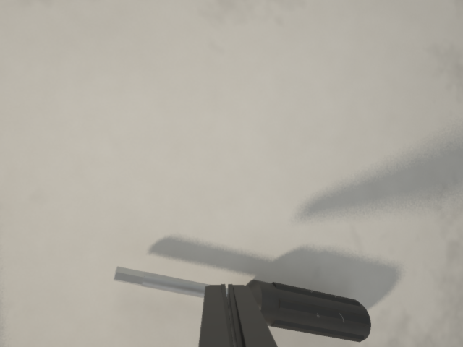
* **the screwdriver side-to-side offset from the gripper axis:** 0.8 inches right.
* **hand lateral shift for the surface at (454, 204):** 4.9 inches right.
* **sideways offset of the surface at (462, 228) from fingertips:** 5.0 inches right.
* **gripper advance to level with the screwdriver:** 0.3 inches.
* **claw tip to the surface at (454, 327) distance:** 5.4 inches.
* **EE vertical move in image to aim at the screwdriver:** Down.
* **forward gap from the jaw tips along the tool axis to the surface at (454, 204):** 2.2 inches.
